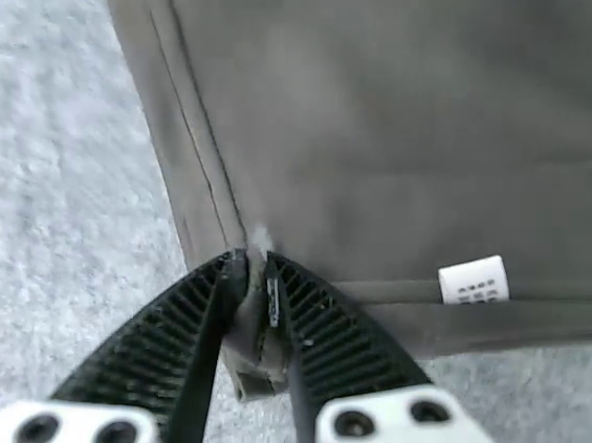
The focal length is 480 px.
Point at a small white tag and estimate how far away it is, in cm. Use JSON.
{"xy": [473, 279], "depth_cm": 15.4}
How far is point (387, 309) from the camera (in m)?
0.154
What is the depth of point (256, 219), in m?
0.153
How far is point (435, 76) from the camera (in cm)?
14.8
